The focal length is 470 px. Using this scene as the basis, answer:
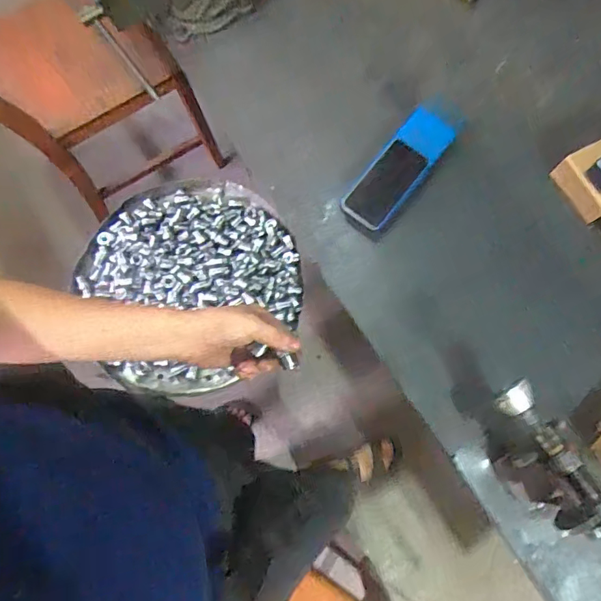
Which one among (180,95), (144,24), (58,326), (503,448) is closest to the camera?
(58,326)

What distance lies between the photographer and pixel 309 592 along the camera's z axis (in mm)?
931

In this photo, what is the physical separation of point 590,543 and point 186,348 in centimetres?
68.1

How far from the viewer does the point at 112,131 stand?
4.179 feet

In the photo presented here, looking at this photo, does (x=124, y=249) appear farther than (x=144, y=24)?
No

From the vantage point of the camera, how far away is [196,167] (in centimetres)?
140.1

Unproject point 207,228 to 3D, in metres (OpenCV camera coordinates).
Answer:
(-0.164, -0.130, 0.848)

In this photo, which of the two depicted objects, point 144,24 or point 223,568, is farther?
point 144,24

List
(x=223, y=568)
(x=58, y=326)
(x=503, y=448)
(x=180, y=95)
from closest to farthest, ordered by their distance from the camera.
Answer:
1. (x=58, y=326)
2. (x=223, y=568)
3. (x=503, y=448)
4. (x=180, y=95)

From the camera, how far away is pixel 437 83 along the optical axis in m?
1.186

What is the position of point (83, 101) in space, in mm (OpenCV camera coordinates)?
(-526, -487, 1167)

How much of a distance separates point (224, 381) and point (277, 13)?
768mm

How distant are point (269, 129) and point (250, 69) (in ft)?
0.649

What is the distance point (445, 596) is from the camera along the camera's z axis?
4.180 ft

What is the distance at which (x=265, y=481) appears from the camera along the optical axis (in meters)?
0.724

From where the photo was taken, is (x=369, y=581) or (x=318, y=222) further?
(x=369, y=581)

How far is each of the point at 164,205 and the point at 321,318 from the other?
62.5cm

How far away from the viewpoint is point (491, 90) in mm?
945

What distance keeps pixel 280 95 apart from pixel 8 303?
38.58 inches

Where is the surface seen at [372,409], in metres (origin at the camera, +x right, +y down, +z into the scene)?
(0.204, 0.305, 1.337)

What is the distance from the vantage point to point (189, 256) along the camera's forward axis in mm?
816

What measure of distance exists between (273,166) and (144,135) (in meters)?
0.362

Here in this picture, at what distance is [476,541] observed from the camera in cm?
124.3
